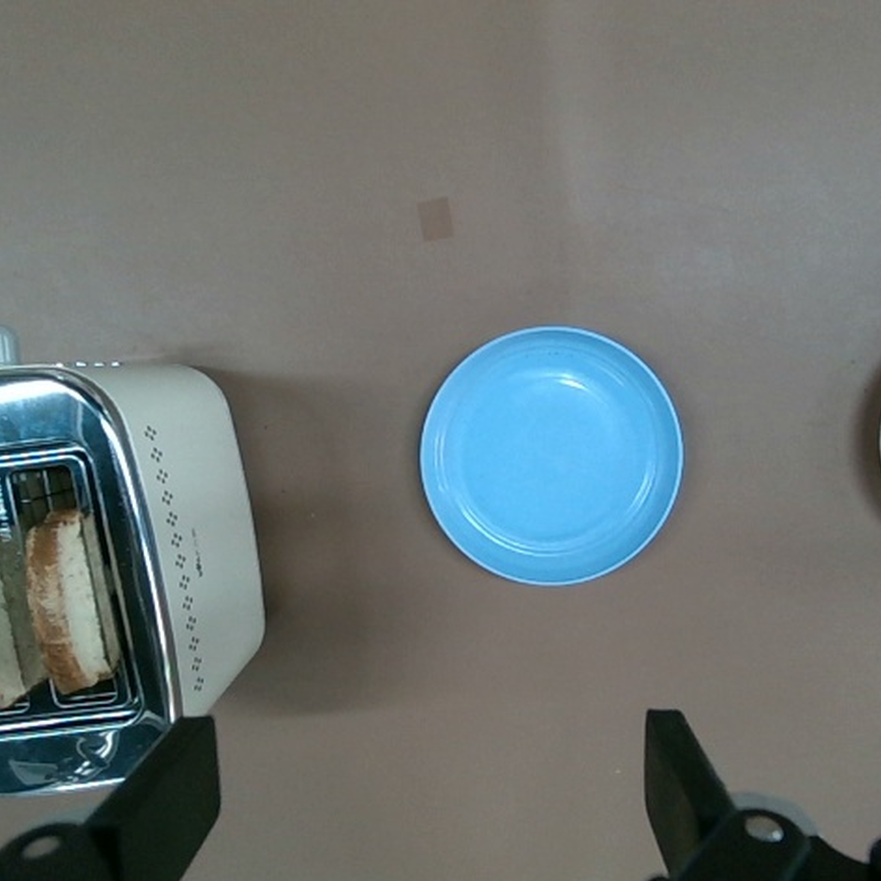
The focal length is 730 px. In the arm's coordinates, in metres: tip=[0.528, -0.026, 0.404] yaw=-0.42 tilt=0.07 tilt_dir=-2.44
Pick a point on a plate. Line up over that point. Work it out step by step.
Plate: at (553, 439)
Where the gripper would land: (483, 458)
Gap right in the picture ≈ 0.054 m
Gap up in the picture ≈ 0.013 m
Picture right, in the arm's axes = (cos(yaw), sin(yaw)) = (cos(-0.42), sin(-0.42)) = (0.913, -0.408)
Picture up, in the arm's axes = (-sin(yaw), cos(yaw)) = (0.408, 0.913)
Move = gap right × picture right + gap up × picture up = 0.054 × (0.913, -0.408) + 0.013 × (0.408, 0.913) = (0.055, -0.010) m
New position = tip + move = (0.528, -0.026) + (0.055, -0.010) = (0.583, -0.036) m
Length of the move = √(0.055² + (-0.010)²) = 0.056 m
Lined up before the move (within 0.02 m)? 0.056 ≥ 0.02, so no
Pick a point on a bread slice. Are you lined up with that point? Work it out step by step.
Bread slice: at (62, 564)
Where the gripper would land: (483, 458)
Gap right in the picture ≈ -0.214 m
Gap up in the picture ≈ -0.021 m
Picture right, in the arm's axes = (cos(yaw), sin(yaw)) = (cos(-0.42), sin(-0.42)) = (0.913, -0.408)
Picture up, in the arm's axes = (-sin(yaw), cos(yaw)) = (0.408, 0.913)
Move = gap right × picture right + gap up × picture up = -0.214 × (0.913, -0.408) + (-0.021) × (0.408, 0.913) = (-0.204, 0.068) m
New position = tip + move = (0.528, -0.026) + (-0.204, 0.068) = (0.324, 0.042) m
Length of the move = √((-0.204)² + 0.068²) = 0.215 m
Lined up (within 0.02 m)? 0.215 ≥ 0.02, so no
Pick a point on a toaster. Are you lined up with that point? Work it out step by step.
Toaster: at (0, 443)
Where the gripper would land: (483, 458)
Gap right in the picture ≈ -0.258 m
Gap up in the picture ≈ 0.040 m
Picture right, in the arm's axes = (cos(yaw), sin(yaw)) = (cos(-0.42), sin(-0.42)) = (0.913, -0.408)
Picture up, in the arm's axes = (-sin(yaw), cos(yaw)) = (0.408, 0.913)
Move = gap right × picture right + gap up × picture up = -0.258 × (0.913, -0.408) + 0.040 × (0.408, 0.913) = (-0.219, 0.142) m
New position = tip + move = (0.528, -0.026) + (-0.219, 0.142) = (0.309, 0.116) m
Length of the move = √((-0.219)² + 0.142²) = 0.261 m
Lined up (within 0.02 m)? 0.261 ≥ 0.02, so no
